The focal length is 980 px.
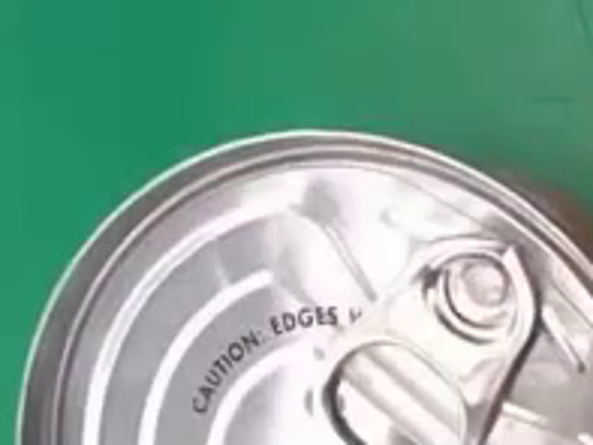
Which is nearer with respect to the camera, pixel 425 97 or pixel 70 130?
pixel 425 97

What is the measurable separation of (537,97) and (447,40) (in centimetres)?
1.5

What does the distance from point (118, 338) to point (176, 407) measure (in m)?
0.01

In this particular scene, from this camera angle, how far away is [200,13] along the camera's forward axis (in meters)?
0.15

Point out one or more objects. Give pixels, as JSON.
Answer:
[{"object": "red-sided tin", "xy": [314, 410]}]

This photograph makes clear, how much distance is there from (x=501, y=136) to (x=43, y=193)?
0.07m

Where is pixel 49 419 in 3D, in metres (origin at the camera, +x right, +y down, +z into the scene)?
(-0.032, 0.027, 0.145)

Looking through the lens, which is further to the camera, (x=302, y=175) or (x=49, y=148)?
(x=49, y=148)

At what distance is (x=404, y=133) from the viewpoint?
139 mm

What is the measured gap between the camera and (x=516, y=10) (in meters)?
0.13

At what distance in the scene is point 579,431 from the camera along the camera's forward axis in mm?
116

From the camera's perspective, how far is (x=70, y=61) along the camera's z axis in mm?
164

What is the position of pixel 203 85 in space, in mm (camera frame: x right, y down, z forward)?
(-12, -20, 154)

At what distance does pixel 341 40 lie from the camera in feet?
0.47

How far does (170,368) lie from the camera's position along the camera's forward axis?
139mm

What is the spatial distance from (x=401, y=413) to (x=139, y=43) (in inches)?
2.74

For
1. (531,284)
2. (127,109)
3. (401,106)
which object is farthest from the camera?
(127,109)

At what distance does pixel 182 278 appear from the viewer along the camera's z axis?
0.14 m
